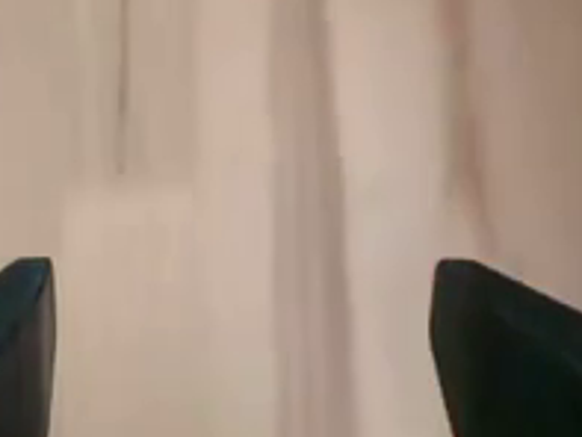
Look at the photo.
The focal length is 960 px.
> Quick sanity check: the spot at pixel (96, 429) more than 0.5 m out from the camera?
No
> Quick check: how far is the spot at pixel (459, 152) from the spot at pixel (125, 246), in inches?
It comes to 4.7 in.
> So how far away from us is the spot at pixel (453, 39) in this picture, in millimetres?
345 mm or so.
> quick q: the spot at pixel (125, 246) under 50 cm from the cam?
Yes
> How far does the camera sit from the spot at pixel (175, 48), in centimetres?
Around 32.7 cm.
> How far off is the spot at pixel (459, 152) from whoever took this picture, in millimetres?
Roughly 337 mm.
